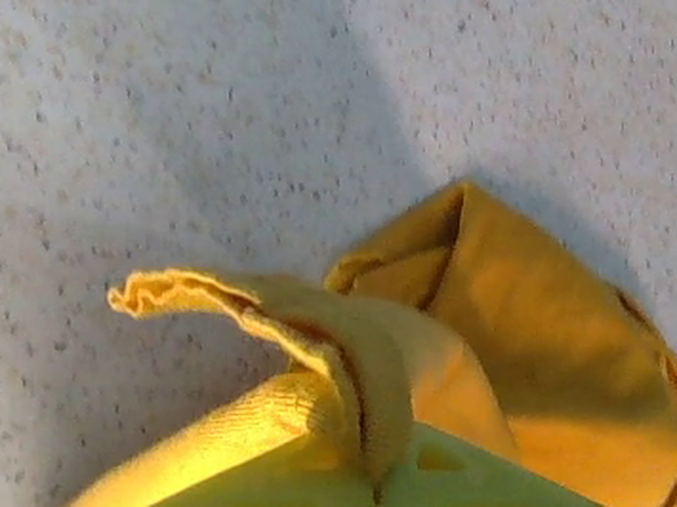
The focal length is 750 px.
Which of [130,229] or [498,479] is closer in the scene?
[498,479]

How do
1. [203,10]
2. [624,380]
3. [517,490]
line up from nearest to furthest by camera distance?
1. [517,490]
2. [203,10]
3. [624,380]

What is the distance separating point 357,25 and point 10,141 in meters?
0.147

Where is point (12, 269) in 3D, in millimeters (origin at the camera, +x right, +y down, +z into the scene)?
(-111, 5, 259)

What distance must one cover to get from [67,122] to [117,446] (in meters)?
0.120

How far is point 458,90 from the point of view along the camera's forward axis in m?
0.345

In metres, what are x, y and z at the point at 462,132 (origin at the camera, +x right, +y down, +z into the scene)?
(0.059, -0.058, 0.348)

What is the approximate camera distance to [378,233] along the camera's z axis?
1.083ft

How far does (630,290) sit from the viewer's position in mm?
418

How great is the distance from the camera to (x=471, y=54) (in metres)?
0.346

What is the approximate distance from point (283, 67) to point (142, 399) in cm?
14.0

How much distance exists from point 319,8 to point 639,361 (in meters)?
0.202

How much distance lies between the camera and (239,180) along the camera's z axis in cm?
29.6

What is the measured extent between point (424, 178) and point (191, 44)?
12.1 centimetres

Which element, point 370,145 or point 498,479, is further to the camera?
point 370,145

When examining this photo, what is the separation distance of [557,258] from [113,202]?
0.194m

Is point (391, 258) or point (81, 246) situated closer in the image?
point (81, 246)

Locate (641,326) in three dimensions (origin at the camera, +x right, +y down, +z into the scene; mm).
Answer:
(141, 34, 342)

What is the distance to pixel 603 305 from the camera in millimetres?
329

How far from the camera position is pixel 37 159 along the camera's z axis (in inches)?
10.18

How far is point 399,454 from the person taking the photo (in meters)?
0.082

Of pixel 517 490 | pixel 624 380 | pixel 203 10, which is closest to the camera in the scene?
pixel 517 490

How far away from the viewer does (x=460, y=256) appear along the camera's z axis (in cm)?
32.7
